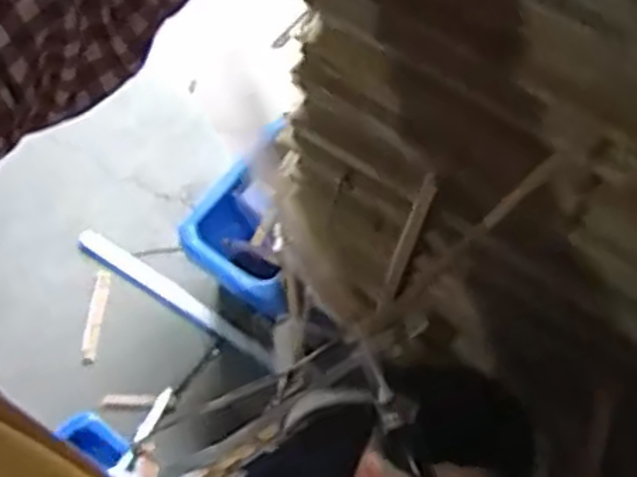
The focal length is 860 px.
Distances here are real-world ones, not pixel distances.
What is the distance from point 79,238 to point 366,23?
65.1cm

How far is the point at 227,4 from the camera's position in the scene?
1.223 metres

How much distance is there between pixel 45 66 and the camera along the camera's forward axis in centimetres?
28.3

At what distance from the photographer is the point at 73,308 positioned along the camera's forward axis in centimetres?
108.0

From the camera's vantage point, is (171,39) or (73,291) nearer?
(73,291)

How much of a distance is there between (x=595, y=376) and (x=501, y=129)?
24.6 cm

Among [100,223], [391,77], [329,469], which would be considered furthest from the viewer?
[100,223]

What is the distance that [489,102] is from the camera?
55.1 centimetres

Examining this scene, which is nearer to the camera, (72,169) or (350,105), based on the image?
(350,105)

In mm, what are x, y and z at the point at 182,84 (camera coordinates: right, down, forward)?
(-191, -217, 1226)

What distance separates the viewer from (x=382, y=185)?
694 millimetres

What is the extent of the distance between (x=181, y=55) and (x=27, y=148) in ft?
0.809

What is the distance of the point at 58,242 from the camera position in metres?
1.112

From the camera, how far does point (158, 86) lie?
1222 mm

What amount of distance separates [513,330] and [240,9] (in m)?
0.705

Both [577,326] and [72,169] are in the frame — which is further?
[72,169]

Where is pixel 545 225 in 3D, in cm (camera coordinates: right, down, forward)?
(16.2, -0.9, 61.1)

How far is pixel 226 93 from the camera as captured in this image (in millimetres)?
1215

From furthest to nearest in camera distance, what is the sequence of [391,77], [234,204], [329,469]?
1. [234,204]
2. [391,77]
3. [329,469]

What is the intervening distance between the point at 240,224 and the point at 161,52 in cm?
35.0

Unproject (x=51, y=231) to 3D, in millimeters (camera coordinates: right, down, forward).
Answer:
(-342, -9, 1120)

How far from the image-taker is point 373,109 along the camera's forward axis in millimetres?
642

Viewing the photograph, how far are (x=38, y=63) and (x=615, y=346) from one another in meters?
0.509
